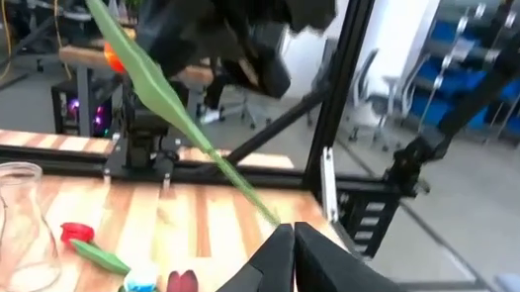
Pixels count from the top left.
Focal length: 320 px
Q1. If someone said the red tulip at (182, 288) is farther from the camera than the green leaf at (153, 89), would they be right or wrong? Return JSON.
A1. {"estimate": "right"}

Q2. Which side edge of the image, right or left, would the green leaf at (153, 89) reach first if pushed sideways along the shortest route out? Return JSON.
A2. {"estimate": "left"}

